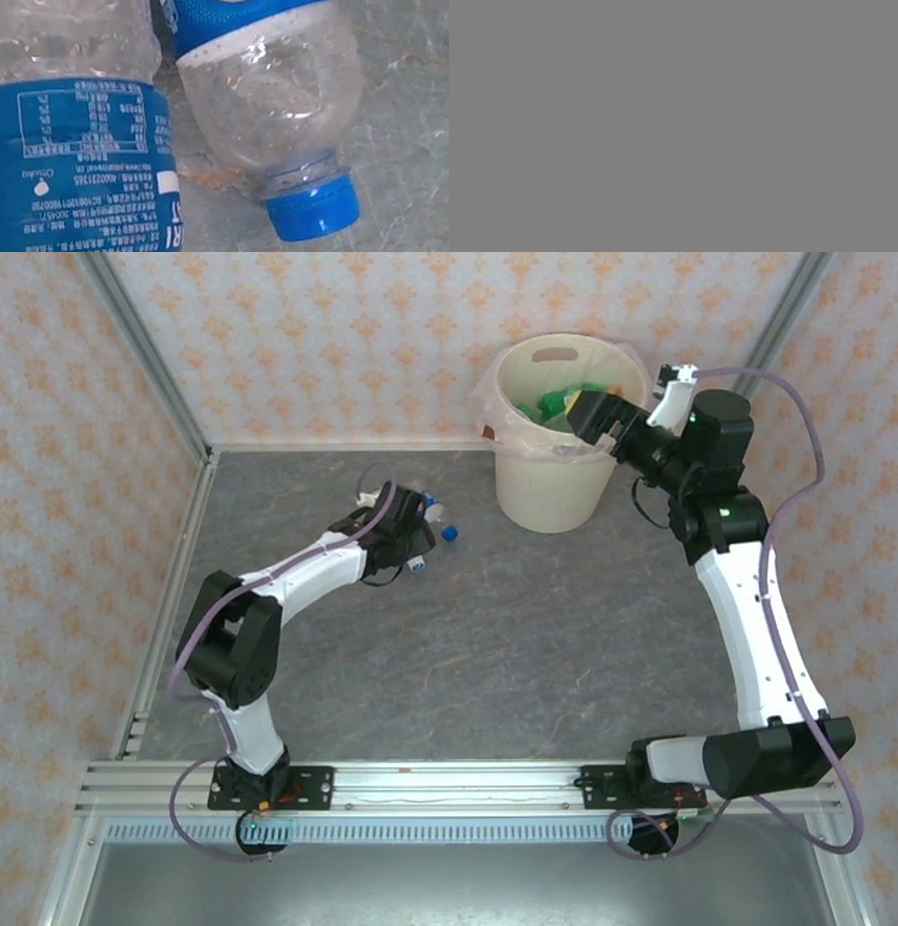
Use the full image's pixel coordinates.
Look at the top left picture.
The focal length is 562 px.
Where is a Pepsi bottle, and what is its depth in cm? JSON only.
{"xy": [264, 70], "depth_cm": 17.0}
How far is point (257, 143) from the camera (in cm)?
18.1
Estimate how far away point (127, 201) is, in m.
0.134
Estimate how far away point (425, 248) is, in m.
0.248
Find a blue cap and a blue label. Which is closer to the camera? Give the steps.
Blue cap: pixel (314, 207), depth ≈ 18.5 cm
Blue label: pixel (60, 181), depth ≈ 12.9 cm
Comparison: 12.9 < 18.5
Closer: blue label
